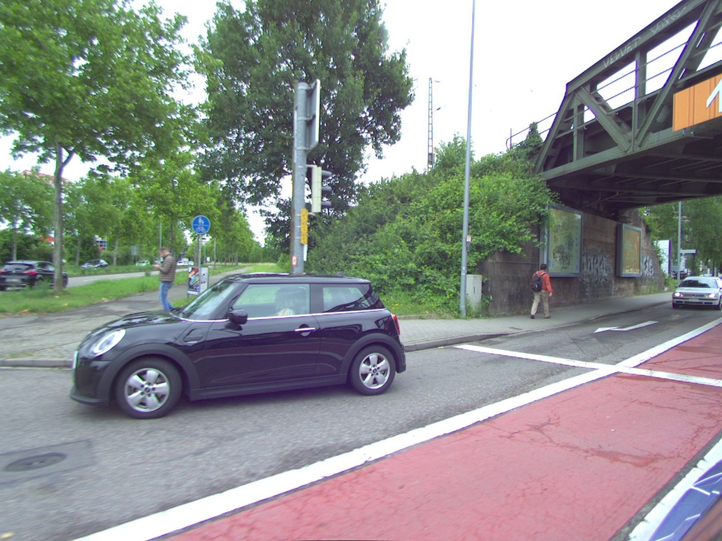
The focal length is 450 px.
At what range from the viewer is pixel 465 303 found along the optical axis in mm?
13482

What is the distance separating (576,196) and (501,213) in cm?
984

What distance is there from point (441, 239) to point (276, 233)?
466 inches

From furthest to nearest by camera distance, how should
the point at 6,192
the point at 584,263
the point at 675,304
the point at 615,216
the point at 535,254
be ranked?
the point at 6,192 > the point at 615,216 > the point at 675,304 > the point at 584,263 > the point at 535,254

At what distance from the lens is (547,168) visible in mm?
19687

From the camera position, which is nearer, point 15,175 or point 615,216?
point 615,216

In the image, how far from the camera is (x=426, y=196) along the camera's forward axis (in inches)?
727

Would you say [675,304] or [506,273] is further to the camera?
[675,304]

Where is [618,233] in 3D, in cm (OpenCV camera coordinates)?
(1380, -193, 2454)

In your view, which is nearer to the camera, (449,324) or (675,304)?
(449,324)

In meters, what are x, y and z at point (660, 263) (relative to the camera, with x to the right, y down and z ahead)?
(20.55, -0.47, 31.57)

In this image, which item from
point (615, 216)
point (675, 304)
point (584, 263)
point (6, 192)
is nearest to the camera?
point (584, 263)

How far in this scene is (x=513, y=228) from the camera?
51.0 ft

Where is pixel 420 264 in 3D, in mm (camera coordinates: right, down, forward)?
(2089, -191, 15805)

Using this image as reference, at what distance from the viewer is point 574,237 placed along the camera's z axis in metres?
19.1

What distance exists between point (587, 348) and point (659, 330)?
4.79 m

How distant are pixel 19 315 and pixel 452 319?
1162cm

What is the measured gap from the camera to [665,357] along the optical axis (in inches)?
320

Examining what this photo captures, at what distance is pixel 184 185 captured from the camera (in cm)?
3571

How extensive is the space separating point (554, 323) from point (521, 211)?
14.5 ft

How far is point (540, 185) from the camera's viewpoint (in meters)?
18.0

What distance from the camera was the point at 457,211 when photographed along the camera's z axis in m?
16.7

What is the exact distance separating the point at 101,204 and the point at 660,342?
211ft
